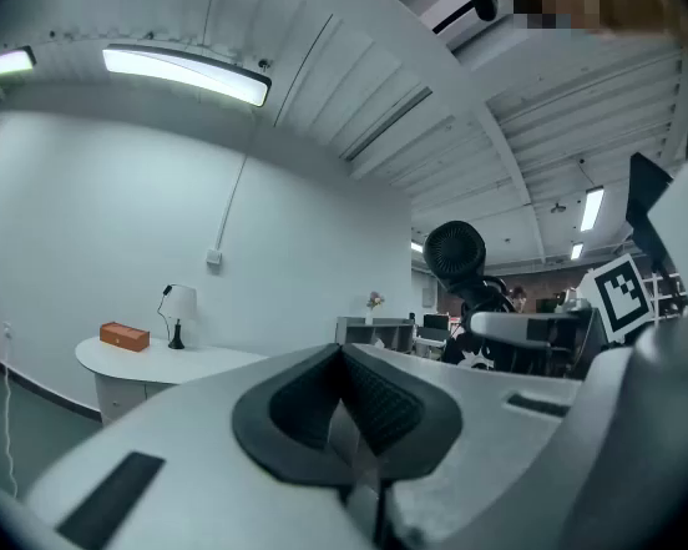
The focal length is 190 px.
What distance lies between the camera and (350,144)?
5.091 feet

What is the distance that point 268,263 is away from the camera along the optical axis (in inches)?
51.41

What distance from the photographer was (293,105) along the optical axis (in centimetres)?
113.3

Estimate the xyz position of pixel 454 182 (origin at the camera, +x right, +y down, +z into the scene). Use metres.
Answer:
(1.349, -1.099, 1.929)

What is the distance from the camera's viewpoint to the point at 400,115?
1.17 m

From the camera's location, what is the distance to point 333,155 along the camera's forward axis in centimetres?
167.4

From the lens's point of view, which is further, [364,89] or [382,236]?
[382,236]

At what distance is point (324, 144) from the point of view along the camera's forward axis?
1571 millimetres

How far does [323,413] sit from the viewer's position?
0.09 metres

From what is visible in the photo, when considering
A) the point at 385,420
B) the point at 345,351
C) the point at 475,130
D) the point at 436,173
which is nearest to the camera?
the point at 385,420

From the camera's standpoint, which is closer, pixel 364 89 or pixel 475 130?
pixel 364 89

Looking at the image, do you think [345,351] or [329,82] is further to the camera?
[329,82]

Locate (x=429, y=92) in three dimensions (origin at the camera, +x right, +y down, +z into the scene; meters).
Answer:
(0.626, -1.294, 0.925)

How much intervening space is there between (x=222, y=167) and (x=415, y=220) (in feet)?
9.49

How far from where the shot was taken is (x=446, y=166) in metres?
1.69

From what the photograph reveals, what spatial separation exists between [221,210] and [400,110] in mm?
1559

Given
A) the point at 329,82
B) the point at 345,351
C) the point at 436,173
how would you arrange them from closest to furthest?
1. the point at 345,351
2. the point at 329,82
3. the point at 436,173

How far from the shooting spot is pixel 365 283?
5.896ft

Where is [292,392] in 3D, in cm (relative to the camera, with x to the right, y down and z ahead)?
(-2.1, 4.9, 7.1)

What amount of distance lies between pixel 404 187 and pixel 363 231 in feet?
3.17

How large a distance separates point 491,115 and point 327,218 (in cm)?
153.5

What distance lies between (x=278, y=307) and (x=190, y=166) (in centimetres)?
123.0

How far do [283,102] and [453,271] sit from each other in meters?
1.73
